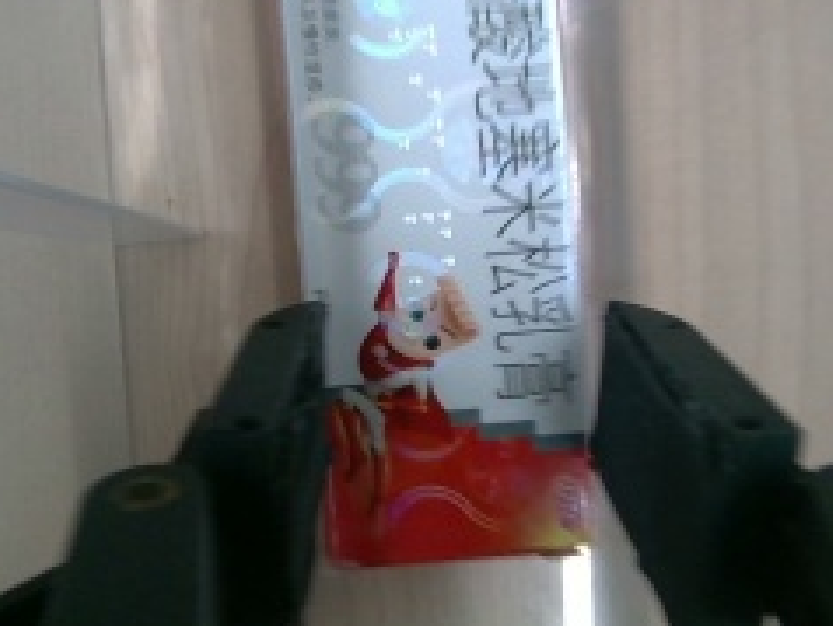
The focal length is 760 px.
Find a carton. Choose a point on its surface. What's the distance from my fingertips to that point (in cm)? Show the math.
Where the fingertips would meet: pixel (460, 372), depth ≈ 11.2 cm
Carton: pixel (432, 120), depth ≈ 10.6 cm
Forward = object depth - fingertip depth = 10.6 - 11.2 = -0.6 cm
Right of the fingertips ≈ -0.4 cm
Down from the fingertips ≈ -3.6 cm
Total distance = sqrt(forward^2 + right^2 + down^2) = sqrt((-0.6)^2 + (-0.4)^2 + (-3.6)^2) = 3.7 cm
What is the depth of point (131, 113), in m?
0.132
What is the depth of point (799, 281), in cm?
13.6
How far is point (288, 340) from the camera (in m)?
0.085
